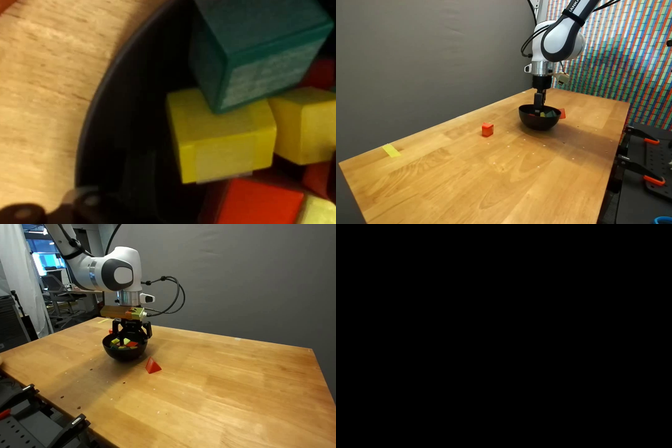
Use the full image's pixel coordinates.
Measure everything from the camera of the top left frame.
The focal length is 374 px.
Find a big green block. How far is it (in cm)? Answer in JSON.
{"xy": [260, 43], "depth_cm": 12.3}
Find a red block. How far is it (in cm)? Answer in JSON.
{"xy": [260, 214], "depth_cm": 17.4}
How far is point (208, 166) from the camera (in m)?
0.156
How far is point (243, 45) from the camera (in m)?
0.123
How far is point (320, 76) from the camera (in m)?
0.164
